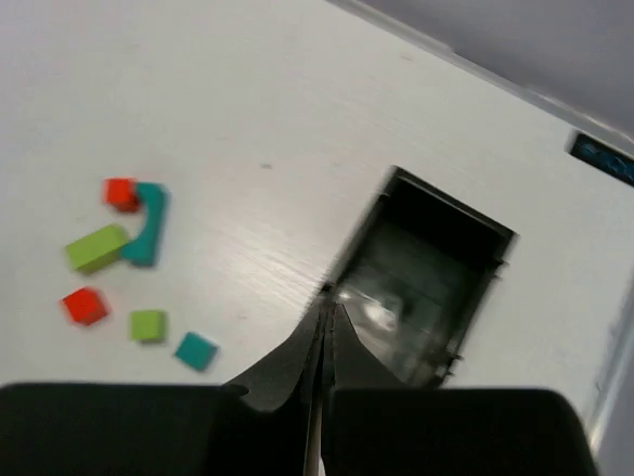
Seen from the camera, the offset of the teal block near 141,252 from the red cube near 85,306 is 0.042 m to the right, 0.048 m up and 0.017 m forward.
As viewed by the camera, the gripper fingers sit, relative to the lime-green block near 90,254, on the right.
